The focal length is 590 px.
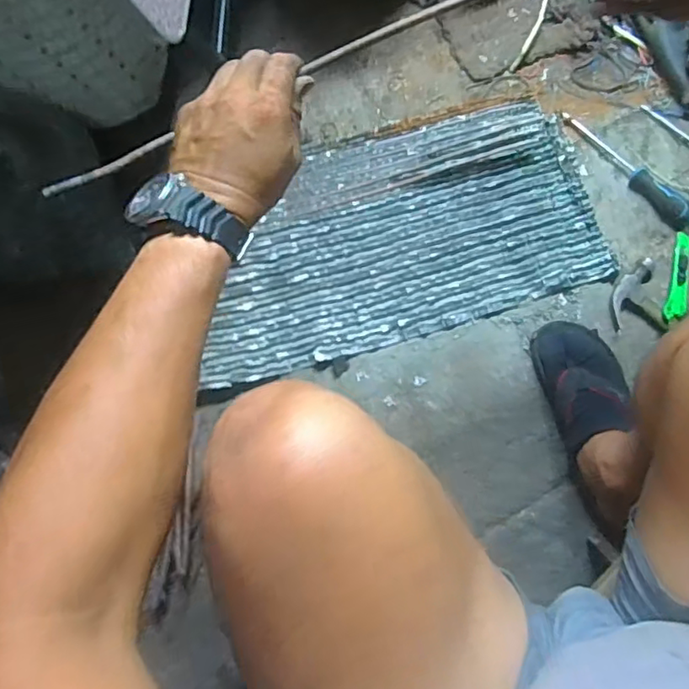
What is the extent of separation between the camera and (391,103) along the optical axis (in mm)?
880

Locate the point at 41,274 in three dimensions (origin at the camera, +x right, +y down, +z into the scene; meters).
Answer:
(-0.403, -0.110, 0.883)

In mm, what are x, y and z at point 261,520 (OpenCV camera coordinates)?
(-39, 87, 347)

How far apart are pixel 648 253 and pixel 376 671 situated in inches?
26.30

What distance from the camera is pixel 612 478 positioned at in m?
0.687

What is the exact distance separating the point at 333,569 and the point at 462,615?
4.27 inches

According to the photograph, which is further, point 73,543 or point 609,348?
point 609,348

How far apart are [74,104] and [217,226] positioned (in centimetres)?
58.6

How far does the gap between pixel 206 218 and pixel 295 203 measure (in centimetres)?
50.1

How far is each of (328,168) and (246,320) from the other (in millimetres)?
252

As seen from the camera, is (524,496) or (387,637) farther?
(524,496)

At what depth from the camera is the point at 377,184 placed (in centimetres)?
85.8

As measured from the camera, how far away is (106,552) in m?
0.347

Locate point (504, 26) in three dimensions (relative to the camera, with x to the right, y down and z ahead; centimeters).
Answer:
(26.2, -52.4, 85.5)

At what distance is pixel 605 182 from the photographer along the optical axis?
31.80 inches

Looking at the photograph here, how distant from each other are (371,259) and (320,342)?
0.447 ft

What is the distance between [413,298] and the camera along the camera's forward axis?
0.834 metres

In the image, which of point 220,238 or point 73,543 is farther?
point 220,238

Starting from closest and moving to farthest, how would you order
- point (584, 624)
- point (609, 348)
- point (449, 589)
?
point (449, 589) < point (584, 624) < point (609, 348)

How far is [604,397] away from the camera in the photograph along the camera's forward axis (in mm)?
705

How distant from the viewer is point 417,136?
0.851 m

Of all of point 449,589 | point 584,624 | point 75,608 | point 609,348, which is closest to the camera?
point 75,608

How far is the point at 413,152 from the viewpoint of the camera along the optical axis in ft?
2.796
